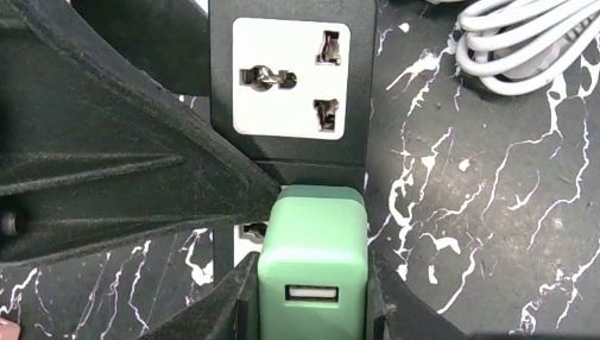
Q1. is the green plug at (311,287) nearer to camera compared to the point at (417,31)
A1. yes

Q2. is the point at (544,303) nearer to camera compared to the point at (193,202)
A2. no

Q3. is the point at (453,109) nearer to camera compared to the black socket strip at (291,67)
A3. no

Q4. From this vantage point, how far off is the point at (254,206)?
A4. Looks like 15.8 centimeters.

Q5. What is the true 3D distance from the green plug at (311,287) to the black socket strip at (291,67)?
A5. 6.5 centimeters or so.

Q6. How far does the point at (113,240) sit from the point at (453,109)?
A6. 22.0 centimeters or so.

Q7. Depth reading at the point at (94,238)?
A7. It's about 14.6 centimeters away.

